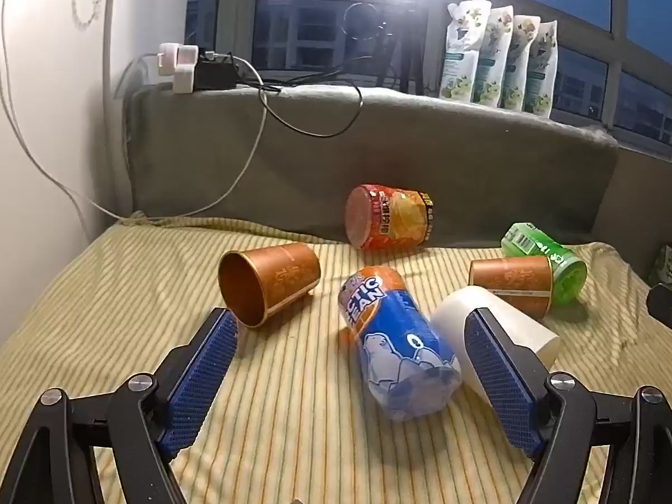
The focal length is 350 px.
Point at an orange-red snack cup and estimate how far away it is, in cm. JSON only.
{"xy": [384, 217], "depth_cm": 41.2}
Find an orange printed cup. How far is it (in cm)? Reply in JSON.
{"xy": [262, 280], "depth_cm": 27.7}
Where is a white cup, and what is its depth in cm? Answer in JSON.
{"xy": [449, 318], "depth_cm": 25.6}
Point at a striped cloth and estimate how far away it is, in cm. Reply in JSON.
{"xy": [428, 493], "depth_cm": 16.3}
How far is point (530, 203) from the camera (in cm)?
51.8
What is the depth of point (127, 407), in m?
0.06
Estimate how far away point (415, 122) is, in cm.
46.3
